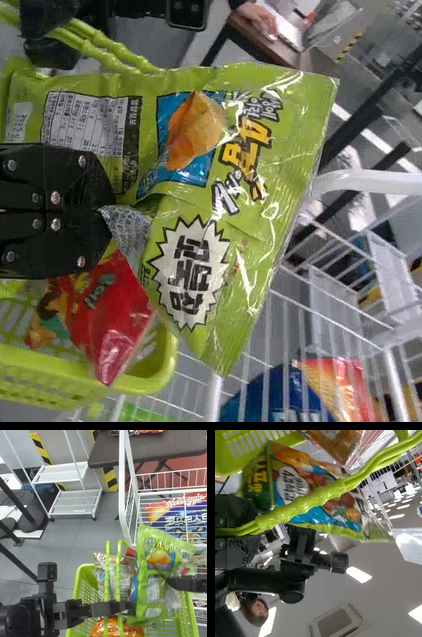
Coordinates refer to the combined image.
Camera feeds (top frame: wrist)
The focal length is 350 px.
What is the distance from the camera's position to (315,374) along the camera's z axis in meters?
0.39

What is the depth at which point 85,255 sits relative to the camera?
0.492ft

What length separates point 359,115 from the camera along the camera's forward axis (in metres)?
1.69

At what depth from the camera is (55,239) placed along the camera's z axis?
0.437 feet

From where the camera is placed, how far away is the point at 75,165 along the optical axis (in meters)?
0.14

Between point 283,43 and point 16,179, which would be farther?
point 283,43

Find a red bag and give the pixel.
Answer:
(109, 307)

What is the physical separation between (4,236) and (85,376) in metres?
0.20

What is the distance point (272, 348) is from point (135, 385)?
1533mm

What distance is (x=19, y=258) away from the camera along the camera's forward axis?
0.389 feet

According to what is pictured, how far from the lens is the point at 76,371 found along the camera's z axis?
27.1 centimetres

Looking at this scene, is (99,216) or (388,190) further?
(388,190)

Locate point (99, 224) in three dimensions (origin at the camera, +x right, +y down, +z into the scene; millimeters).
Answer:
(-50, 6, 160)

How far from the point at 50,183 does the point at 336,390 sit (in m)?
0.38

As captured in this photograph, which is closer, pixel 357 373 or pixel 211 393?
pixel 211 393

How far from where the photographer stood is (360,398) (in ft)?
1.23

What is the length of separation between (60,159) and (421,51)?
1.77 m

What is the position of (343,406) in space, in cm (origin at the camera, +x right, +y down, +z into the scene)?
(14.4, 21.2, 36.4)
